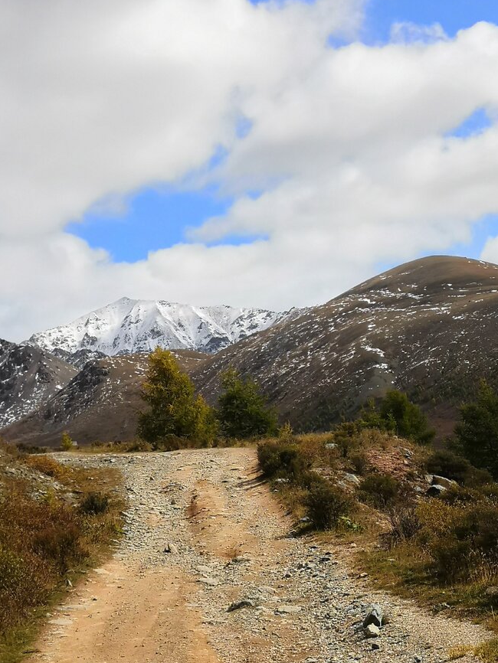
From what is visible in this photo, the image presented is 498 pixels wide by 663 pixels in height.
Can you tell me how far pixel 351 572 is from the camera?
15240 mm

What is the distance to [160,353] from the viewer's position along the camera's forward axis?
58503mm

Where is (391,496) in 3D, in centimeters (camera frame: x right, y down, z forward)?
(532, 618, 2413)

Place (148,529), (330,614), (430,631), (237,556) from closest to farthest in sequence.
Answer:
1. (430,631)
2. (330,614)
3. (237,556)
4. (148,529)

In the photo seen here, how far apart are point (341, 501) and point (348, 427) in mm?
17687

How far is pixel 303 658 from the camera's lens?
10.3 metres

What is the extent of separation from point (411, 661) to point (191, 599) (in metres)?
6.11

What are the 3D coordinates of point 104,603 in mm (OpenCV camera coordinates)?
(-3015, 5724, 13772)

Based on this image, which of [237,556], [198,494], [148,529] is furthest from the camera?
[198,494]

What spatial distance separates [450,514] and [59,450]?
51132 millimetres

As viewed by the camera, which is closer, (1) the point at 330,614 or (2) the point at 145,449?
(1) the point at 330,614

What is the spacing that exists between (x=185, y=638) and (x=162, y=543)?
29.8ft

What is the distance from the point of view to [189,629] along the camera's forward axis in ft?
39.5

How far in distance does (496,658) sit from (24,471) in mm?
23319

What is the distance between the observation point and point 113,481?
31811 mm

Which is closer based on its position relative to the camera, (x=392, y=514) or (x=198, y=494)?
(x=392, y=514)

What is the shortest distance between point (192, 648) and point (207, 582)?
15.7ft

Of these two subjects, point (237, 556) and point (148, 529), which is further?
point (148, 529)

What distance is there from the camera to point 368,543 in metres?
17.6

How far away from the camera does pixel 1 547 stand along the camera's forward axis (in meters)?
13.8

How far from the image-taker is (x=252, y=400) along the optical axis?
195ft

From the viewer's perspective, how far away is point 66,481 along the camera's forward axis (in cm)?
3001

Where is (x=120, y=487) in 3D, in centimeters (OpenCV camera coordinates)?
(-583, 715, 2994)
